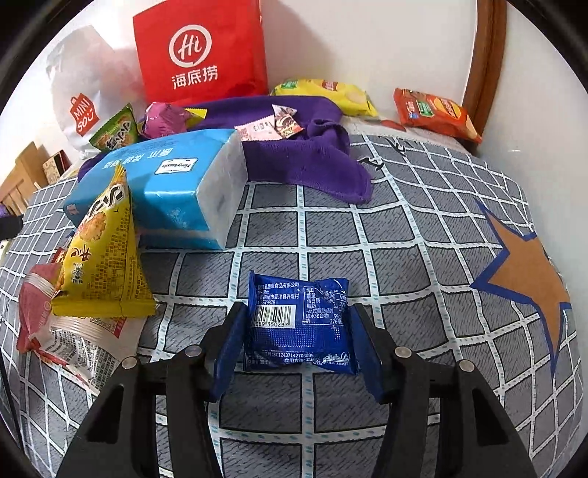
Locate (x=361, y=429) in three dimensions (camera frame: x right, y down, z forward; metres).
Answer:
(0.029, 0.082, 0.077)

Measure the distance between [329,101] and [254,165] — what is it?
0.659 feet

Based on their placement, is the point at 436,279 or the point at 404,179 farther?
the point at 404,179

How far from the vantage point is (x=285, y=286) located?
116mm

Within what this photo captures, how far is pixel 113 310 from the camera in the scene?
0.276 ft

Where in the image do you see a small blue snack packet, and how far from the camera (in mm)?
[300,324], 103 mm

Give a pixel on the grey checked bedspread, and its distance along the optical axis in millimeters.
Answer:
(404, 228), 158 millimeters

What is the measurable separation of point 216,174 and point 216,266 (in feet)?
0.192

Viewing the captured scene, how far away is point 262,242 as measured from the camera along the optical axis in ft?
0.510

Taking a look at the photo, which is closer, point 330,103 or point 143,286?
point 143,286

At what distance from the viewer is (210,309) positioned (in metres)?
0.123

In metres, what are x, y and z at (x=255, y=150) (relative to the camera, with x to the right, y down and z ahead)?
(-0.037, -0.084, 0.178)

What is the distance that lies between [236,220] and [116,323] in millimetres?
113

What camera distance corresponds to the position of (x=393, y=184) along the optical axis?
188 mm

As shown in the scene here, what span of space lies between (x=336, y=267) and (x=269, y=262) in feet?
0.140

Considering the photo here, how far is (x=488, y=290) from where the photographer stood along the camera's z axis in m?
0.121

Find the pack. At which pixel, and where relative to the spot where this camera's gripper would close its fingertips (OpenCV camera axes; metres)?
(165,188), offset (-0.075, -0.071, -0.022)

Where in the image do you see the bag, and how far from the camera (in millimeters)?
[103,257], 80 millimeters

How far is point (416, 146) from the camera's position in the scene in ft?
0.814

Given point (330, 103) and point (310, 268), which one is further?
point (330, 103)

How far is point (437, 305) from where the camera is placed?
118mm
